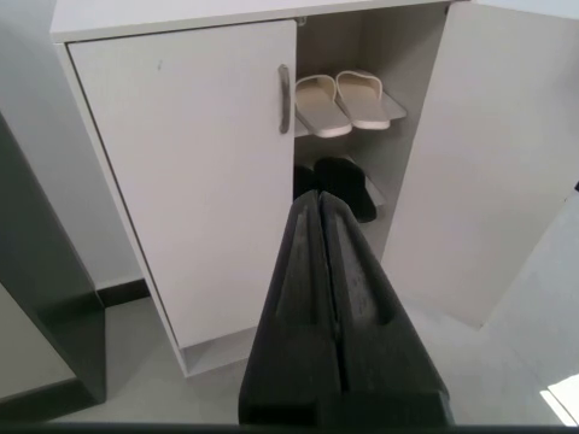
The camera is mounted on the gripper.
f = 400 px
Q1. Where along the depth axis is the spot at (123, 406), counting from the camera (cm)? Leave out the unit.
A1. 89.7

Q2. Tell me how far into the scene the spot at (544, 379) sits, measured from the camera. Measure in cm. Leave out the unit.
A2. 98.5

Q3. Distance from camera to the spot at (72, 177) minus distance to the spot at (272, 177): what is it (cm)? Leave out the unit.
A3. 19.0

